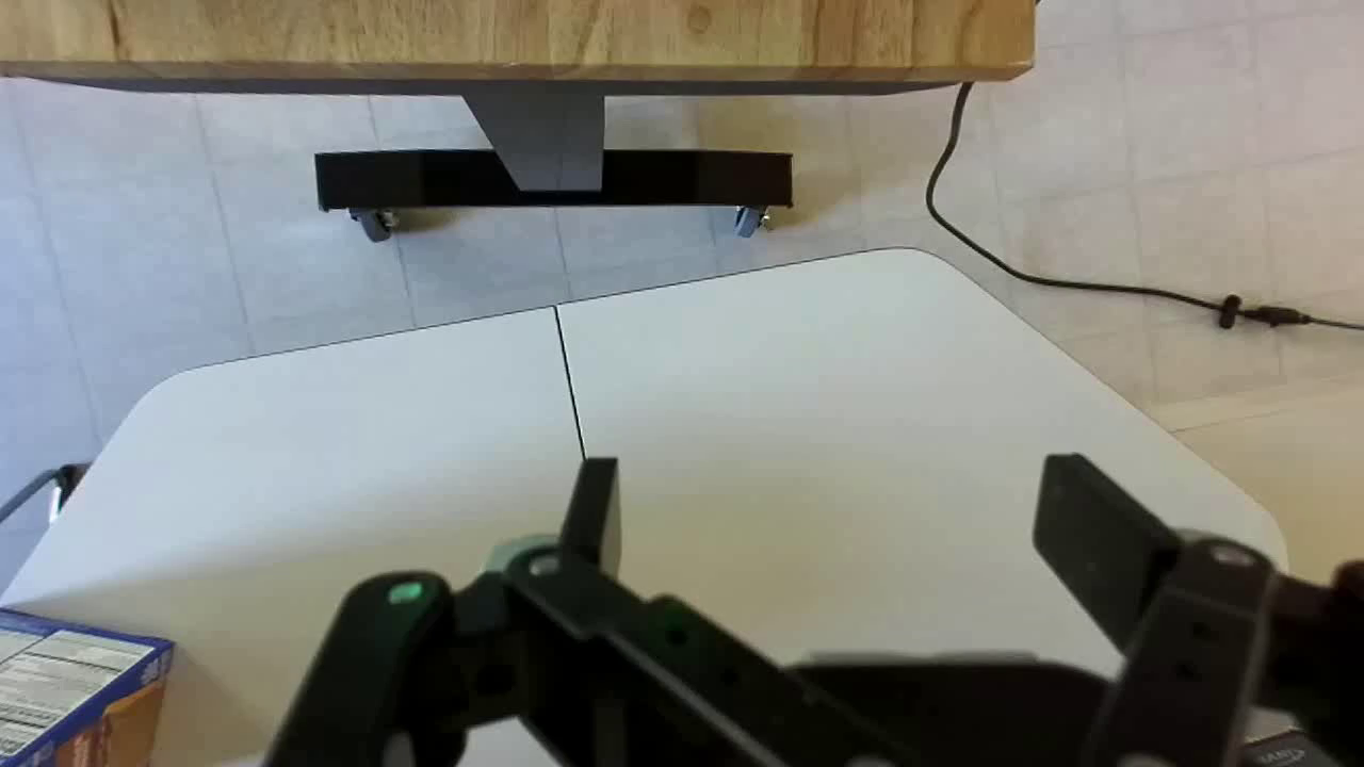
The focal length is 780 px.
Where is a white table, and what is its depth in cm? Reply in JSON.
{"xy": [915, 405], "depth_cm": 49.0}
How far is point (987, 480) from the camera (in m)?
0.499
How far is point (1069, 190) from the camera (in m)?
1.435
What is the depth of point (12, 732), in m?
0.352
